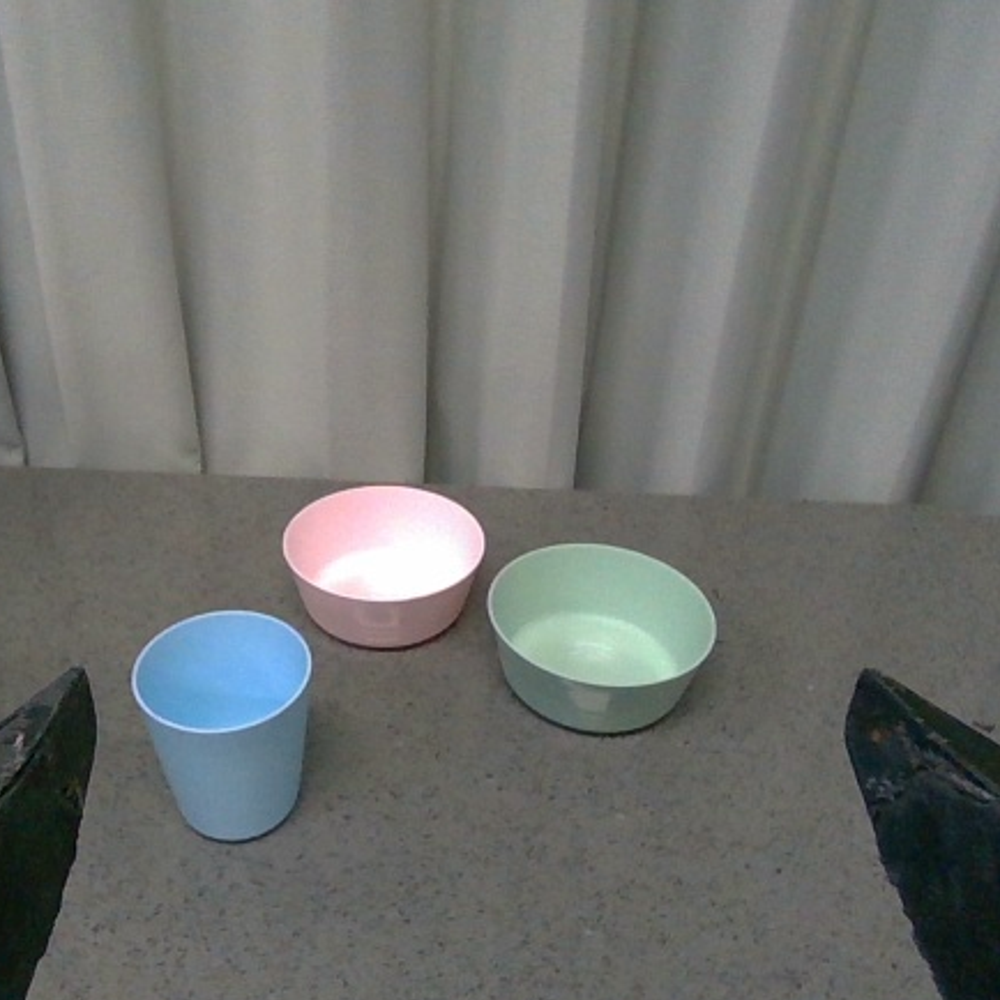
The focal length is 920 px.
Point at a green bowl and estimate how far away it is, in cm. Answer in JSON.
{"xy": [602, 627], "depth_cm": 53.7}
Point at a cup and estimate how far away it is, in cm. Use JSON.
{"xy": [220, 683], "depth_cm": 43.2}
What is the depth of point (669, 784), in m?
0.443
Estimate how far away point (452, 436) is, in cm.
70.9
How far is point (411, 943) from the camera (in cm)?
37.2
